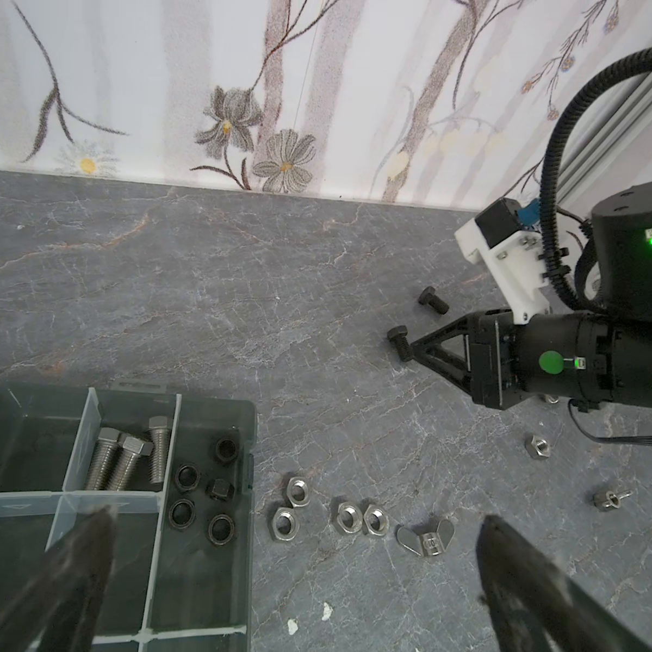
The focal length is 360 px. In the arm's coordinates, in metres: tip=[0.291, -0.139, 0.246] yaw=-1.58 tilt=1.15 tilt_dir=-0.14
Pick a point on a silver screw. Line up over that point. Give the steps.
Silver screw: at (161, 424)
Spot straight below the gripper: (203, 594)
Offset right in the image ≈ -0.053 m
Offset up in the image ≈ 0.109 m
Image right, in the arm's axes = (cos(yaw), sin(yaw)) = (cos(-1.58), sin(-1.58)) = (-0.009, -1.000)
Image up, in the arm's axes = (-sin(yaw), cos(yaw)) = (1.000, -0.009)
Move = offset right × image right + offset up × image up = -0.053 × (-0.009, -1.000) + 0.109 × (1.000, -0.009) = (0.109, 0.052) m
New position = tip + move = (0.291, -0.139) + (0.109, 0.052) = (0.400, -0.087) m
Distance to move = √(0.109² + 0.052²) = 0.121 m
Already lined up (within 0.02 m)? 0.121 ≥ 0.02, so no
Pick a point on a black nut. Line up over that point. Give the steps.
Black nut: at (219, 490)
Spot straight below the gripper: (203, 594)
Offset right in the image ≈ 0.001 m
Offset up in the image ≈ 0.064 m
Image right, in the arm's axes = (cos(yaw), sin(yaw)) = (cos(-1.58), sin(-1.58)) = (-0.009, -1.000)
Image up, in the arm's axes = (-sin(yaw), cos(yaw)) = (1.000, -0.009)
Move = offset right × image right + offset up × image up = 0.001 × (-0.009, -1.000) + 0.064 × (1.000, -0.009) = (0.064, -0.002) m
New position = tip + move = (0.291, -0.139) + (0.064, -0.002) = (0.355, -0.141) m
Distance to move = √(0.064² + (-0.002)²) = 0.064 m
Already lined up (within 0.02 m)? 0.064 ≥ 0.02, so no
